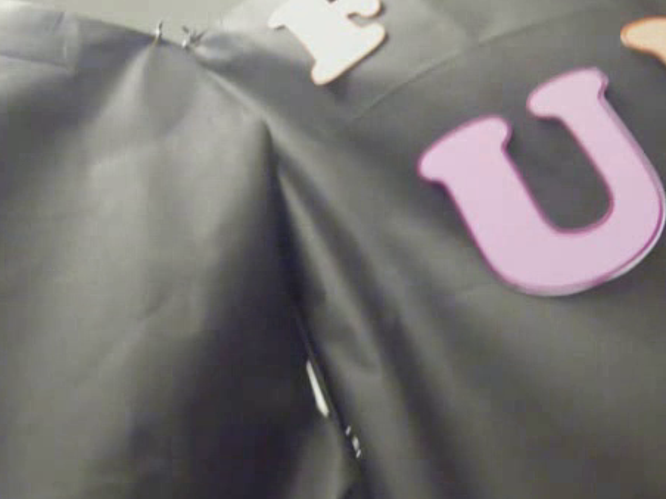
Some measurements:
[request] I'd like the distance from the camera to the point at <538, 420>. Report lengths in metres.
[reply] about 0.482 m
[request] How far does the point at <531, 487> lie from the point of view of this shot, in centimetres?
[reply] about 45.6 cm
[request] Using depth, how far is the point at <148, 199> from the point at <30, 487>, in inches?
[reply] about 17.9 in
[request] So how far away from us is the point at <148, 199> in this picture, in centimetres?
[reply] about 62.1 cm
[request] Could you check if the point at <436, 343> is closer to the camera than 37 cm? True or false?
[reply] false
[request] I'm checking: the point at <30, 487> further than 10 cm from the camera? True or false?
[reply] true
